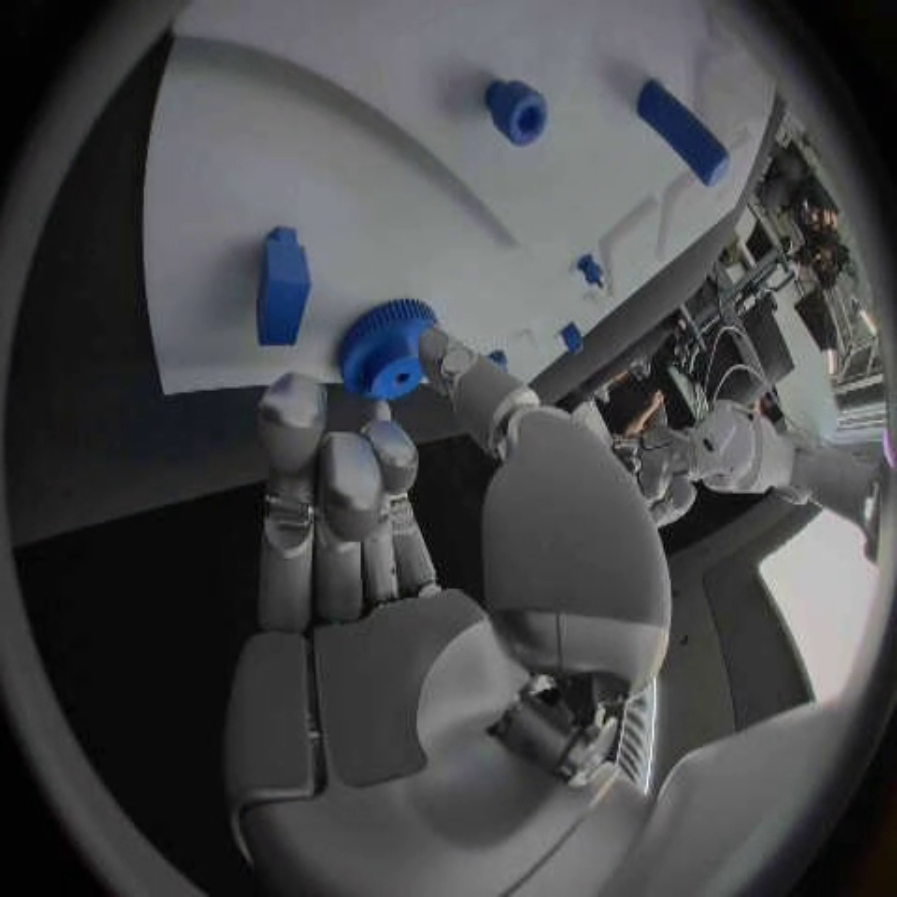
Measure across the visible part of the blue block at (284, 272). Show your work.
Actual size ≈ 3.1 cm
Edge pixels: (278, 346), (289, 228)
Size in the image = √((289 - 278)² + (346 - 228)²) = 119 px
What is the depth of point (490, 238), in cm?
10.7
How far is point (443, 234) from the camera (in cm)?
9.5
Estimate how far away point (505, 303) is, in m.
0.163
